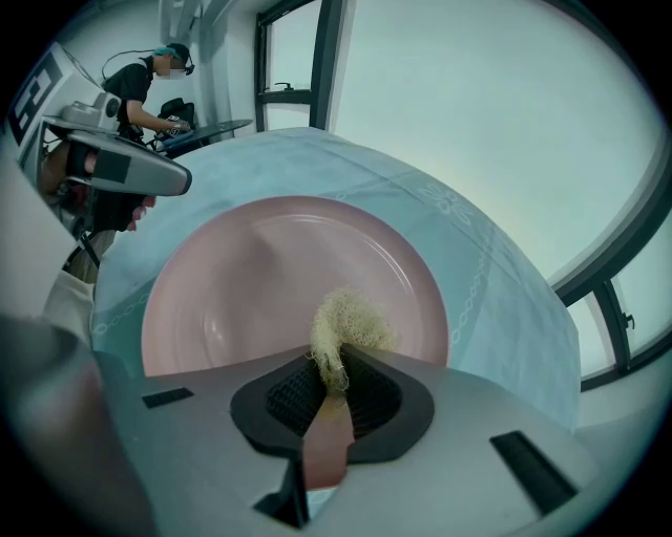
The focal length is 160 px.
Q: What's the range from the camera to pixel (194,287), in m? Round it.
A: 0.12 meters
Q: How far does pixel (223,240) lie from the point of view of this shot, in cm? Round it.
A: 15 centimeters
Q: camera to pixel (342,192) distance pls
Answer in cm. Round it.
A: 26 centimeters
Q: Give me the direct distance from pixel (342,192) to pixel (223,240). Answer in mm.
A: 205 millimeters
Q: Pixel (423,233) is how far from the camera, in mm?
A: 235 millimeters
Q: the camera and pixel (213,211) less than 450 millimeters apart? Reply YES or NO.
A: YES
